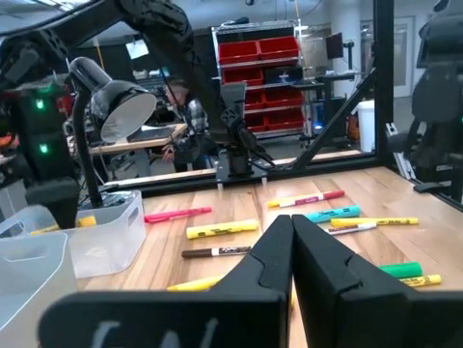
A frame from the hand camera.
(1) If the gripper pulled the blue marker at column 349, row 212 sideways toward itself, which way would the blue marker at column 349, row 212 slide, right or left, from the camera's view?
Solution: Left.
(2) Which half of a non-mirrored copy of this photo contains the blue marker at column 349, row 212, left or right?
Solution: Right.
